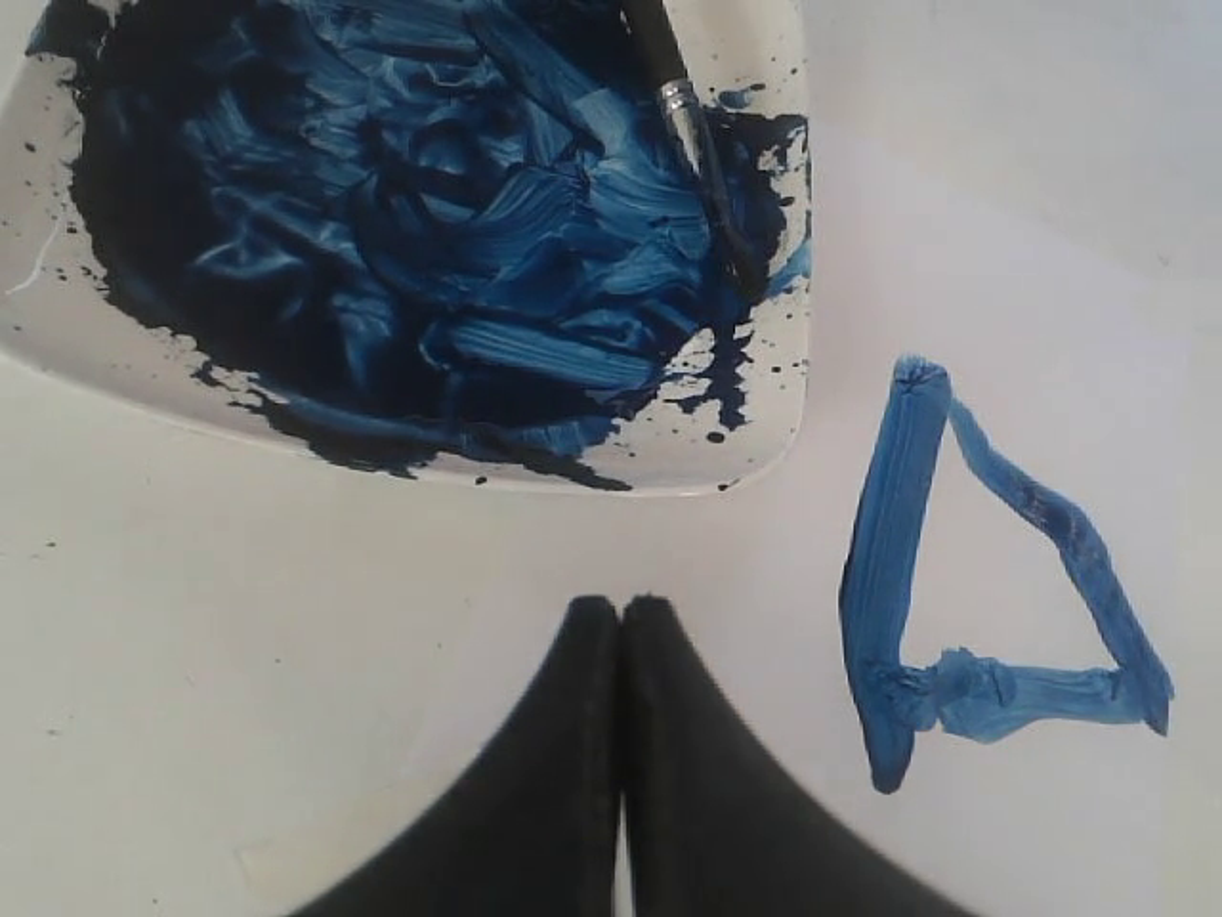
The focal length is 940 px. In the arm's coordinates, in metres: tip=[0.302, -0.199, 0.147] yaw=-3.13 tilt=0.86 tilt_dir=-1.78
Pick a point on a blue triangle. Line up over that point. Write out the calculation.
Blue triangle: pixel (974, 575)
Going straight down, the gripper lands at: (482, 783)
Error right in the picture ≈ 0.152 m
Error up in the picture ≈ 0.065 m
Picture right, in the arm's axes = (cos(yaw), sin(yaw)) = (cos(-3.13), sin(-3.13)) = (-1.000, -0.012)
Picture up, in the arm's axes = (-sin(yaw), cos(yaw)) = (0.012, -1.000)
Move = error right × picture right + error up × picture up = 0.152 × (-1.000, -0.012) + 0.065 × (0.012, -1.000) = (-0.151, -0.067) m
New position = tip + move = (0.302, -0.199) + (-0.151, -0.067) = (0.151, -0.266) m
Distance to move = √((-0.151)² + (-0.067)²) = 0.165 m
Lined up to begin with (within 0.02 m)? 0.165 ≥ 0.02, so no
